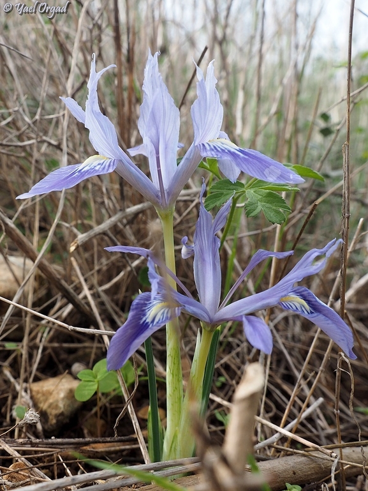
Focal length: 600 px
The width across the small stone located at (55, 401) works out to 1.7 cm.
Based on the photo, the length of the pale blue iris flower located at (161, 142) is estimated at 7.5 cm.
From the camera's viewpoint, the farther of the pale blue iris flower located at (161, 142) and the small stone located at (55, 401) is the small stone.
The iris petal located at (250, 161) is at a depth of 15.3 cm.
